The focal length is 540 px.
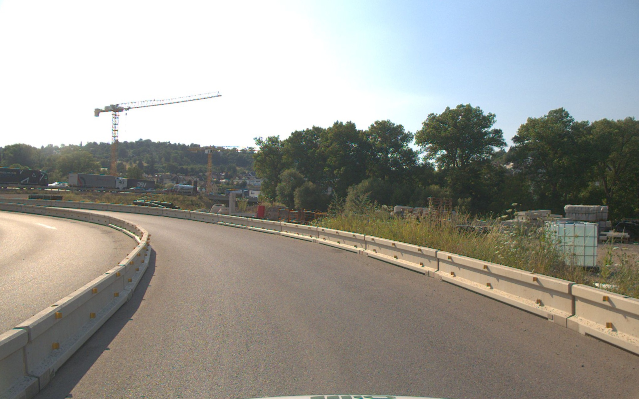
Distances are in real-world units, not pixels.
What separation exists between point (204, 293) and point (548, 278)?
518 centimetres

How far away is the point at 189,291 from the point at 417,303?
372 centimetres

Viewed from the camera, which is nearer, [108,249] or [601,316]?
[601,316]

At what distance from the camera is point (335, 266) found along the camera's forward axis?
39.3ft

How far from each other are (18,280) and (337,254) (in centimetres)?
737

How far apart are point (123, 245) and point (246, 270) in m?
7.83

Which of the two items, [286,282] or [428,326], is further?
[286,282]

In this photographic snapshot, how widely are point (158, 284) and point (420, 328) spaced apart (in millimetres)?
5207

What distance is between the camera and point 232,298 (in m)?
8.16

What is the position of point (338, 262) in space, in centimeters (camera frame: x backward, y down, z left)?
(-1260, 148, -32)

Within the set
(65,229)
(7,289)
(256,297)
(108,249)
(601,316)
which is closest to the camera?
(601,316)

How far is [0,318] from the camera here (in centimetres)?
711

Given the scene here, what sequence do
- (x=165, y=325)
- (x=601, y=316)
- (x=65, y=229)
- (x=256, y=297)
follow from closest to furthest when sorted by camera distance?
(x=601, y=316) < (x=165, y=325) < (x=256, y=297) < (x=65, y=229)

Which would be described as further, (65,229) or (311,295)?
(65,229)

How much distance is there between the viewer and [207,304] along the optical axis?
25.8 ft

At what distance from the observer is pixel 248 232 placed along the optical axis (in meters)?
23.1

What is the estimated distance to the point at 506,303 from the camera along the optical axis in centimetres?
776

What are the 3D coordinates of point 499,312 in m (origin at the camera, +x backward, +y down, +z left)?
(-7.16, 1.47, -2.32)

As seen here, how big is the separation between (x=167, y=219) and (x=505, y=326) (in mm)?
27784

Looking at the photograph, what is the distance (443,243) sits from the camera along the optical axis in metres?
11.2

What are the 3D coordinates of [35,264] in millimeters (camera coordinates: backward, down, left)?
(-12631, 1538, 6790)

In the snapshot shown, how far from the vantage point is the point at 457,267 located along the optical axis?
31.5ft

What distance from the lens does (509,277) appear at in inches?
311
